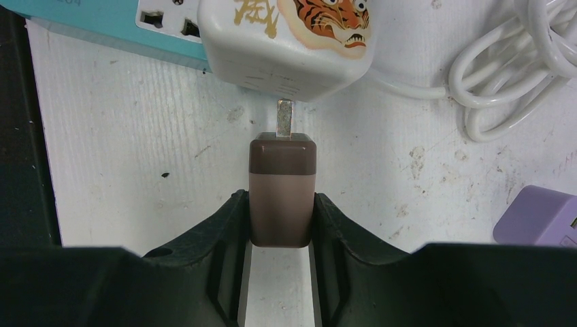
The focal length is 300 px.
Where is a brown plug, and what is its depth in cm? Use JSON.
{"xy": [283, 150], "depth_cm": 11.3}
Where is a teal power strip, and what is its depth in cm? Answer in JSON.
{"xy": [94, 20], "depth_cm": 13.6}
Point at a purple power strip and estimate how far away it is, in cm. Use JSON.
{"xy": [537, 223], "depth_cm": 18.7}
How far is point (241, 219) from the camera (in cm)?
11.8
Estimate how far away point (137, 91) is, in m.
0.170
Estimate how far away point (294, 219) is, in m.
0.119
